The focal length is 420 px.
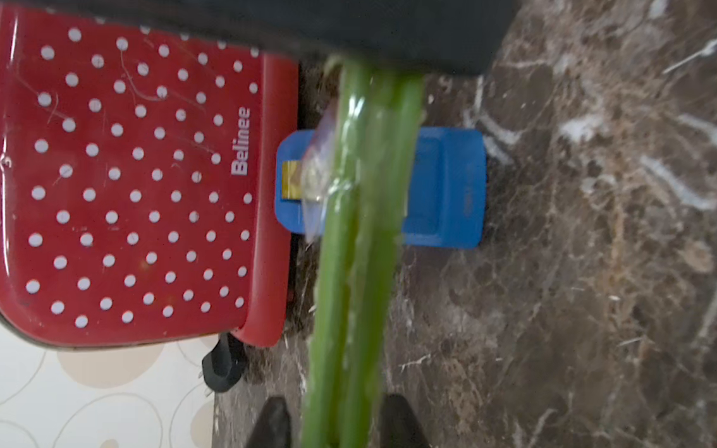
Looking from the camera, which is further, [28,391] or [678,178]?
[28,391]

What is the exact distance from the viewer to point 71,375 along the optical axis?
0.427 metres

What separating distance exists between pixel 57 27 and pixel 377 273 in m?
0.247

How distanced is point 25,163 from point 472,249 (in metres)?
0.235

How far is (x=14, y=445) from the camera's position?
0.405 m

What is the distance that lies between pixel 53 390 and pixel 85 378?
0.027m

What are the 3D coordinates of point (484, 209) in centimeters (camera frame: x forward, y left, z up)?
(19.5, -5.6, 0.7)

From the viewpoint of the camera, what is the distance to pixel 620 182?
0.497 feet

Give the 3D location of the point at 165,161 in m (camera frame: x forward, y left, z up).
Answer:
(0.255, 0.120, 0.037)

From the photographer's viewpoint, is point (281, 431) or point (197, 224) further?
point (197, 224)

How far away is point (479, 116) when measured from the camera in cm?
19.5

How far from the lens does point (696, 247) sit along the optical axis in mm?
137

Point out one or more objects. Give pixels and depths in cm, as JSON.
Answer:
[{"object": "blue tape dispenser", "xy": [446, 189], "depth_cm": 18.1}]

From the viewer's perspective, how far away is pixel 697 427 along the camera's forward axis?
5.51 inches

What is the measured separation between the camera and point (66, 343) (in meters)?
0.246

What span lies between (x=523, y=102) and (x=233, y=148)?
0.603ft

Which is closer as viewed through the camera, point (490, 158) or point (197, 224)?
point (490, 158)

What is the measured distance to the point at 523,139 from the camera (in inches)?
7.06
